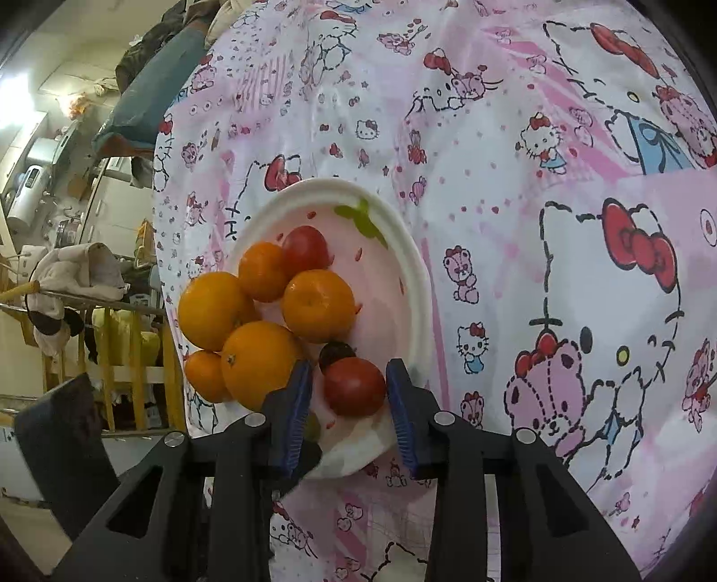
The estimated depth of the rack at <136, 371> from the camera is 119.6 cm.
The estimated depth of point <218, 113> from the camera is 29.0 cm.
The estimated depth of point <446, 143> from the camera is 13.5 cm.
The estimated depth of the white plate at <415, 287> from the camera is 12.5 cm.
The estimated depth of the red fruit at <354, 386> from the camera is 12.2 cm.
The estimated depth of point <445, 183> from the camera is 13.5 cm.
